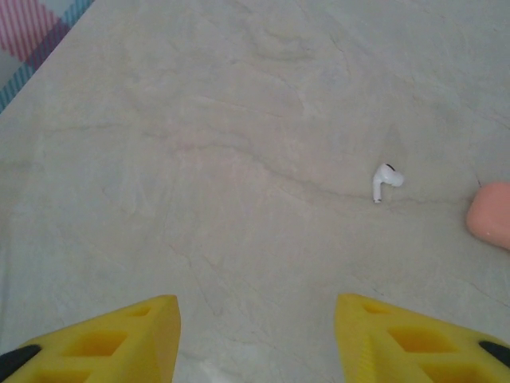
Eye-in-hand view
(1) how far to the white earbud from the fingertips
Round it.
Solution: Straight-line range from the fingertips to the white earbud: 0.20 meters.
